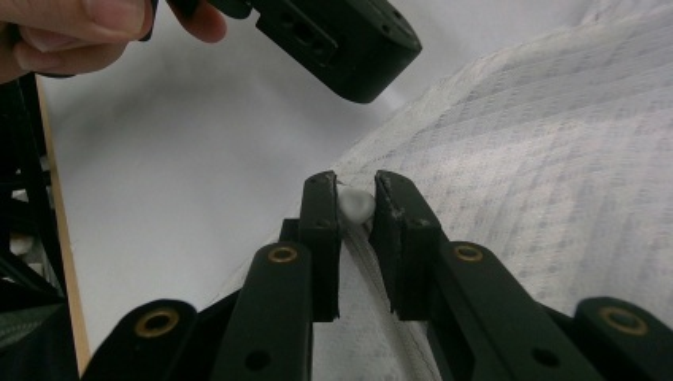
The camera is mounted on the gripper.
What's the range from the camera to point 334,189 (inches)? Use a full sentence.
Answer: Seen from the camera, point 334,189 lies at a depth of 3.6 inches.
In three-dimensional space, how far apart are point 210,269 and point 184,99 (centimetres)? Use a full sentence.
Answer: Taking depth into account, point 210,269 and point 184,99 are 9.7 centimetres apart.
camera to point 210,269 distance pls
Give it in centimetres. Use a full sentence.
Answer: The z-distance from the camera to point 210,269 is 14.0 centimetres.
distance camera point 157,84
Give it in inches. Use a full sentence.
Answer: The camera sees point 157,84 at a depth of 7.8 inches.
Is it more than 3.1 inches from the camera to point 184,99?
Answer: Yes.
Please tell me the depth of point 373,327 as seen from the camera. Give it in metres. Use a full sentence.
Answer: Point 373,327 has a depth from the camera of 0.106 metres.
